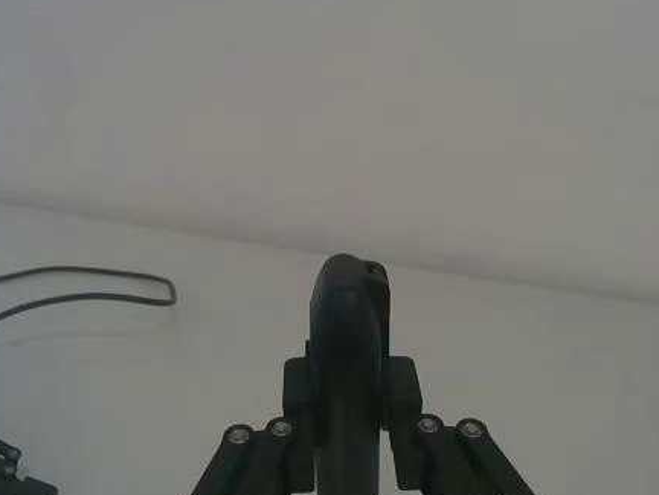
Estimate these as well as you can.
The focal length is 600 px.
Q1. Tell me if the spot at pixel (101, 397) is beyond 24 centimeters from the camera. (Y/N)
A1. Y

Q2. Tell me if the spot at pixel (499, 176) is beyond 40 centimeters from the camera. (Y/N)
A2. Y

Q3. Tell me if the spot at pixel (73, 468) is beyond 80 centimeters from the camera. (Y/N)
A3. N

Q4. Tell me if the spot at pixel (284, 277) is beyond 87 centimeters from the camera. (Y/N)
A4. N

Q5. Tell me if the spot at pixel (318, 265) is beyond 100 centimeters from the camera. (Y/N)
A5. N

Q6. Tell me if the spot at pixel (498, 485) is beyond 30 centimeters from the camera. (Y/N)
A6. N

